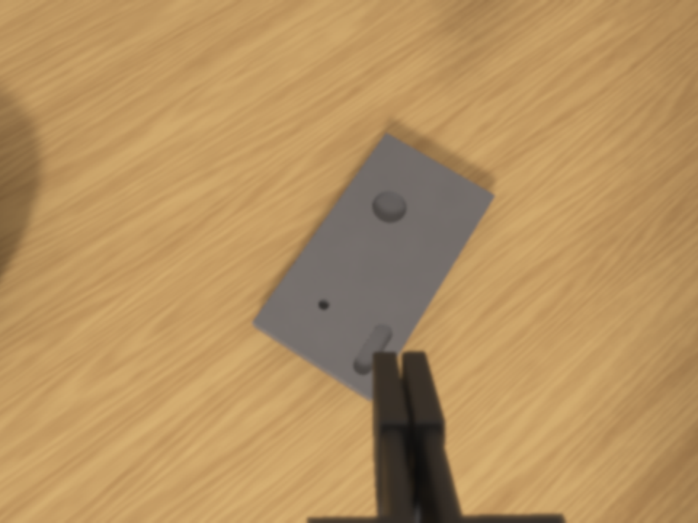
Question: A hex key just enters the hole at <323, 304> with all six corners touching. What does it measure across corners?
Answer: Approx. 0.005 metres

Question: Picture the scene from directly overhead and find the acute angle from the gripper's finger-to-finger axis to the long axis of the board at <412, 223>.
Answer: Approx. 57 deg

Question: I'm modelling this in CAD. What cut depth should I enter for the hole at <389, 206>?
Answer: Approx. 0.006 metres

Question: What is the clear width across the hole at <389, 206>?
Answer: Approx. 0.018 metres

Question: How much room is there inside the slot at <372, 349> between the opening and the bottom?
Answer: Approx. 0.004 metres

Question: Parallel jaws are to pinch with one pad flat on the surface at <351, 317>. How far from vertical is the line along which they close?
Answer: Approx. 0 deg

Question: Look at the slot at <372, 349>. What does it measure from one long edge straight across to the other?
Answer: Approx. 0.009 metres

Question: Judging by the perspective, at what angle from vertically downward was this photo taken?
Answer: Approx. 18 deg

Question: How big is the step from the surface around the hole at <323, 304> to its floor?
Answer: Approx. 0.006 metres

